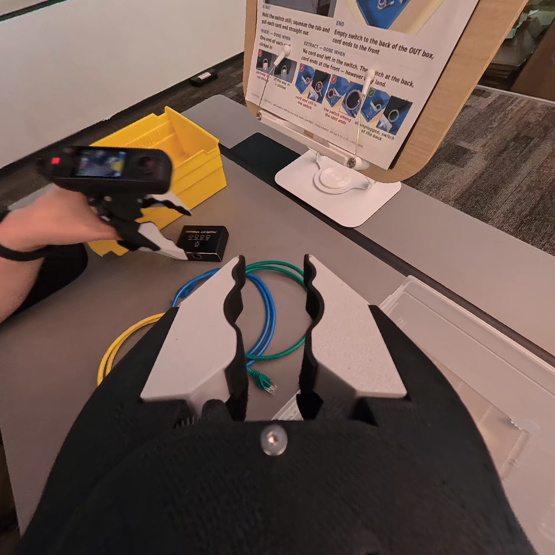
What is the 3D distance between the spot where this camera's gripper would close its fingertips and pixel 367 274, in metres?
0.270

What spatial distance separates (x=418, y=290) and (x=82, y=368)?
479mm

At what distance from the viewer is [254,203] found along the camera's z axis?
1.594ft

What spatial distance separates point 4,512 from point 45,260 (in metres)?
0.381

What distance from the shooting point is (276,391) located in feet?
1.018

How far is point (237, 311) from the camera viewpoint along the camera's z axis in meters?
0.109

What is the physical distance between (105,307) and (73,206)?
0.190 meters

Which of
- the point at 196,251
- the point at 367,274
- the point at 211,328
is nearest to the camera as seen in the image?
the point at 211,328

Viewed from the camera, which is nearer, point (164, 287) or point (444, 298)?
point (444, 298)

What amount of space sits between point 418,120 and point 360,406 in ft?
1.005

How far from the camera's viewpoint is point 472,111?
1738mm

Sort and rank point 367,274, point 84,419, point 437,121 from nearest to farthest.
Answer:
point 84,419 → point 437,121 → point 367,274

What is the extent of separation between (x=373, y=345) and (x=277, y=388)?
267mm

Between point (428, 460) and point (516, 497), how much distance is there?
31.5 centimetres

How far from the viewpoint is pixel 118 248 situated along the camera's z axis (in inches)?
17.26

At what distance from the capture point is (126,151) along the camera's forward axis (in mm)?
239

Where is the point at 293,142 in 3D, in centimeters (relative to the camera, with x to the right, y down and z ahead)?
(3.9, -33.1, 57.3)

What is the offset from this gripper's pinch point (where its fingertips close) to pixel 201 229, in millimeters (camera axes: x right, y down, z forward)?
(-138, -76, 275)

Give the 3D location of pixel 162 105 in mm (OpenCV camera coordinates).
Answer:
(-1164, -1743, 2365)

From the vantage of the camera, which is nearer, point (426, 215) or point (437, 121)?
point (437, 121)

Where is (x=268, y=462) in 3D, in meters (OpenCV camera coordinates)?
(-0.002, 0.037, 0.047)

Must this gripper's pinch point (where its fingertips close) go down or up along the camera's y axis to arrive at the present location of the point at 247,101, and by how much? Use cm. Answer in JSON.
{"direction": "up", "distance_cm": 29.8}

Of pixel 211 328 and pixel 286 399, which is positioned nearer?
pixel 211 328

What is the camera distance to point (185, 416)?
0.062 metres

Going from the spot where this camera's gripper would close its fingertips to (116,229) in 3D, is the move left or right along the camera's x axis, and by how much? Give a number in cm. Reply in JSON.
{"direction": "left", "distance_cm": 19.8}

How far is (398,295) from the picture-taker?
260mm

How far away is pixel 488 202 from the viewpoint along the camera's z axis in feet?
4.283
